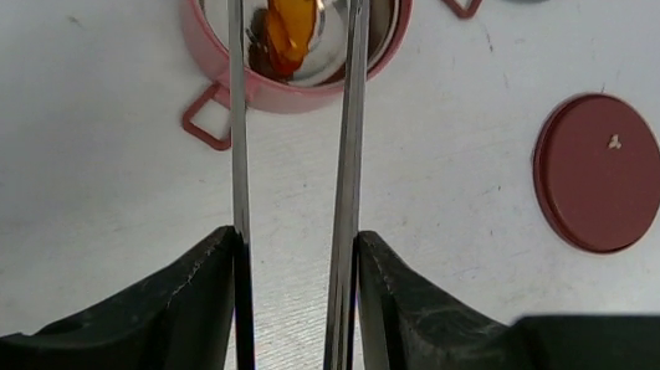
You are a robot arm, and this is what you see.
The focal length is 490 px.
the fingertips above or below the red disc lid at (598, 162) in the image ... below
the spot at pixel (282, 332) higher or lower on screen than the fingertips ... lower
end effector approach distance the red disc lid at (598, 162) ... 204 mm
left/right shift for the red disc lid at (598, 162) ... right: 252 mm
